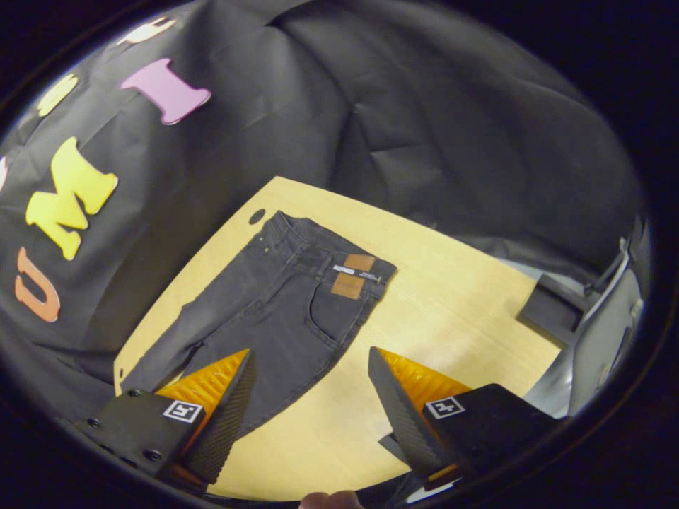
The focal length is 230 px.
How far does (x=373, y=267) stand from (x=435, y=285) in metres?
0.083

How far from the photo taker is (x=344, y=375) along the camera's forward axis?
22.7 cm

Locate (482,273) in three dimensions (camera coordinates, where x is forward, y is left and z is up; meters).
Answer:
(0.230, -0.172, -0.024)

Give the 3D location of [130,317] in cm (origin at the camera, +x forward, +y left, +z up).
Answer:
(50.6, 72.1, -25.1)

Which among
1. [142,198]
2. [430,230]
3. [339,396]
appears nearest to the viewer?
[339,396]

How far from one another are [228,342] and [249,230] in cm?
32.4

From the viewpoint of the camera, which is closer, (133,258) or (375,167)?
(133,258)

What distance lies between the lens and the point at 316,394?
0.222m

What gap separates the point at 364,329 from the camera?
0.256 m

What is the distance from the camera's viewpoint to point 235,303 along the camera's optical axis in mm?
360

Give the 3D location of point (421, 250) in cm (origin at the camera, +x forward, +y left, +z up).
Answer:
(29.1, -11.1, 0.6)

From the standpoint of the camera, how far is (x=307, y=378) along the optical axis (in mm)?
229

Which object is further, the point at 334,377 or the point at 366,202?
the point at 366,202

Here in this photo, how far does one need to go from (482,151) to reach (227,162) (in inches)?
32.50

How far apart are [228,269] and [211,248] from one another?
0.199 metres

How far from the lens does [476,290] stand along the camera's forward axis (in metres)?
0.224

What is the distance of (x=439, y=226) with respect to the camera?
99.5 cm

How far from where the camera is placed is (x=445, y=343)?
0.205m

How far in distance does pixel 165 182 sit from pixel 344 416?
2.225 ft

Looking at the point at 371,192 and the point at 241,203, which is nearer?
the point at 241,203

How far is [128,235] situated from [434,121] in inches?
40.41

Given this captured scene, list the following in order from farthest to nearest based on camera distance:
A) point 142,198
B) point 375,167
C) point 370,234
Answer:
1. point 375,167
2. point 142,198
3. point 370,234

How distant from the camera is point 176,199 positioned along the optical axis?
19.02 inches
